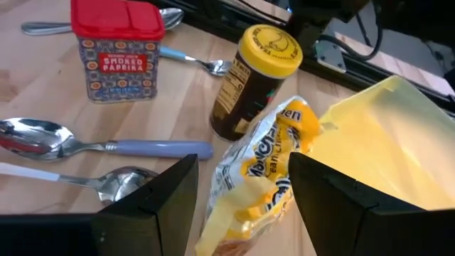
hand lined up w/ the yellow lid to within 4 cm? No
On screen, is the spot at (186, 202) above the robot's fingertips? No
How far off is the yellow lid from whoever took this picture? 16.6 cm
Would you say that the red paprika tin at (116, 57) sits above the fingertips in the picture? Yes
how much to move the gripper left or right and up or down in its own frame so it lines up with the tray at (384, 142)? Right 21.1 cm, then down 7.8 cm
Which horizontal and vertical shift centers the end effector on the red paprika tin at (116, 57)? Left 10.1 cm, then up 4.2 cm
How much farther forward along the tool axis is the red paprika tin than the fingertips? 10.1 cm
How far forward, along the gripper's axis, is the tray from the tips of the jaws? 19.9 cm
